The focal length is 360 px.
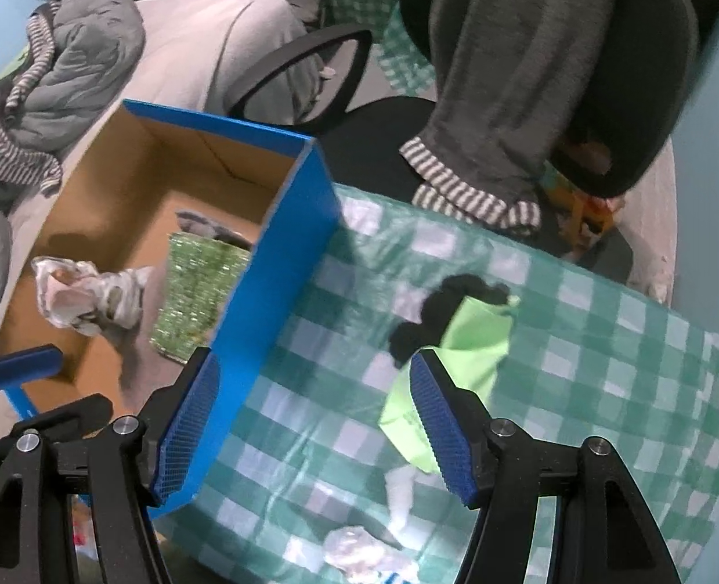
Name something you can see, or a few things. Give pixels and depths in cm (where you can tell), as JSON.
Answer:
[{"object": "grey ribbed garment", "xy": [503, 35], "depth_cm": 37.1}, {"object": "crinkled clear plastic wrapper", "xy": [369, 563]}, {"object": "black mesh office chair", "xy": [642, 64]}]

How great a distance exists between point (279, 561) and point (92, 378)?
0.897 feet

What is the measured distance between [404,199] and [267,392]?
392 millimetres

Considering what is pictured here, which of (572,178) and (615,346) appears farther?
(572,178)

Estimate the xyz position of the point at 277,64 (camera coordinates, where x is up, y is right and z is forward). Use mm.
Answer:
(356, -120, 471)

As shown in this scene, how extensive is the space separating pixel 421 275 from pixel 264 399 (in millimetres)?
169

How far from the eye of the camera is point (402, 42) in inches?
45.94

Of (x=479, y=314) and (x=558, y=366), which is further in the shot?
(x=558, y=366)

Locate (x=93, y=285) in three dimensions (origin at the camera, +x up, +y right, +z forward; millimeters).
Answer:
(2, -211, 229)

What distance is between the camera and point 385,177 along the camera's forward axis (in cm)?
57.8

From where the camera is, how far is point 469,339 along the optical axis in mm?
253

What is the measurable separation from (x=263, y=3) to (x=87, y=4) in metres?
0.66

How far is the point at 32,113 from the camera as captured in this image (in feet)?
2.00

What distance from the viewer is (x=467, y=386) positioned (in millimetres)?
248

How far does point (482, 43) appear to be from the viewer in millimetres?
403

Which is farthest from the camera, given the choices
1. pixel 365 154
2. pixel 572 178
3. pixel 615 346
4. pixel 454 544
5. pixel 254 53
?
pixel 254 53

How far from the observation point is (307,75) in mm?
1101

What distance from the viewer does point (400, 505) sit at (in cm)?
24.2
